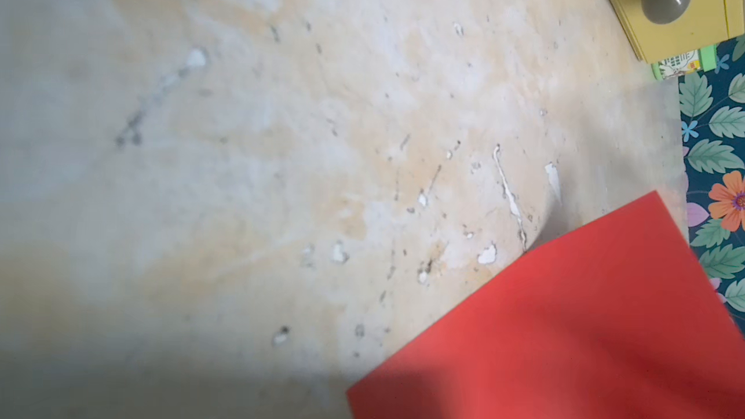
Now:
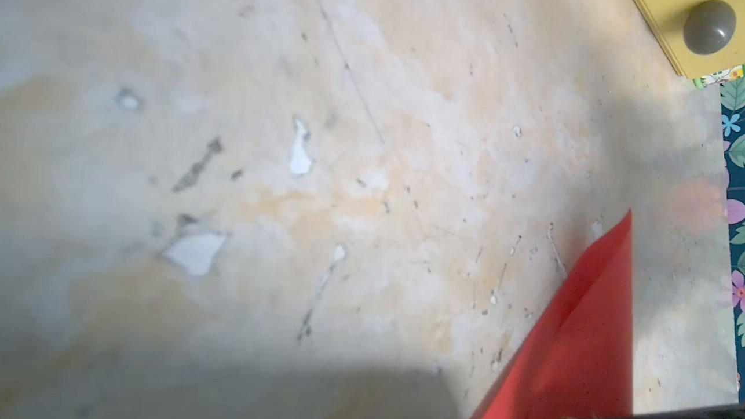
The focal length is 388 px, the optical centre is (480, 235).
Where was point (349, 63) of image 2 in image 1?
out of view
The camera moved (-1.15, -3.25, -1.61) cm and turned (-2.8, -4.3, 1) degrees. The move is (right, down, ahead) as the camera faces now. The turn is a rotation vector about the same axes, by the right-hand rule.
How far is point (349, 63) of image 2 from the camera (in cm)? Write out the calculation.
Same point in image 1: out of view, so can't triangulate
Estimated depth ≈ 8.2 cm
